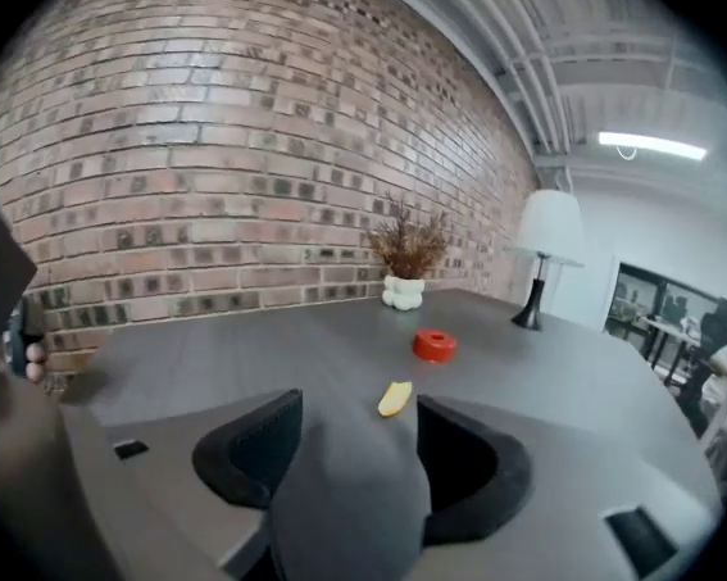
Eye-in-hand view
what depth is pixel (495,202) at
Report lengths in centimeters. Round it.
About 123 centimeters from the camera.
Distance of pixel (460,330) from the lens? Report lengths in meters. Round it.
Estimated at 0.40 meters.
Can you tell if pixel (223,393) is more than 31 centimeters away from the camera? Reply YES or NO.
NO
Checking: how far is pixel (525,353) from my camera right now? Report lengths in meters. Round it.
Close to 0.31 meters.
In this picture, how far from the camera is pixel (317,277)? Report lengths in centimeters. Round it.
Somewhere near 58 centimeters.
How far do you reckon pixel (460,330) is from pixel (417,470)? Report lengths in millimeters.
337 millimeters or so.
